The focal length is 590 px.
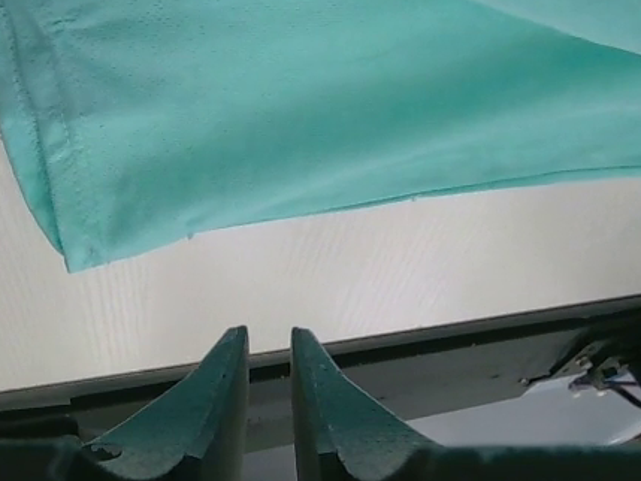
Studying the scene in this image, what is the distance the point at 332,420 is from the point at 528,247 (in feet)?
0.98

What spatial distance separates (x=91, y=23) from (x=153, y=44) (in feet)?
0.06

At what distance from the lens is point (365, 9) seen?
7.29 inches

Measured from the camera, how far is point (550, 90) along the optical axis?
23.8 centimetres

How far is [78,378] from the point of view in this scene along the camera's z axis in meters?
0.32

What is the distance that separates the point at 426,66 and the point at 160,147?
3.83 inches

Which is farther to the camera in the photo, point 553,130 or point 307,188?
point 553,130

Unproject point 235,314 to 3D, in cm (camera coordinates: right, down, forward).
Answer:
(-4.6, 4.0, 31.4)

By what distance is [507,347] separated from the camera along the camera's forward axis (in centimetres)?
47.5

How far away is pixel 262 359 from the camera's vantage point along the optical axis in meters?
0.37

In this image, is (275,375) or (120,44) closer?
(120,44)

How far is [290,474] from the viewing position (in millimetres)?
577

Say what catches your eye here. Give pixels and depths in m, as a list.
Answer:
- metal rail [465, 351]: 0.453 m

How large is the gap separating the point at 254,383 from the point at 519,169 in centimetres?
21.3

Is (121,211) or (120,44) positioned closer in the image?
(120,44)

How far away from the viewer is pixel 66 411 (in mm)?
331

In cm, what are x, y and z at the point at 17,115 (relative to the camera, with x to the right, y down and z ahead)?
(-9.4, -3.9, 17.6)

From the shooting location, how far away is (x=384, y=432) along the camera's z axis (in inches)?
3.20
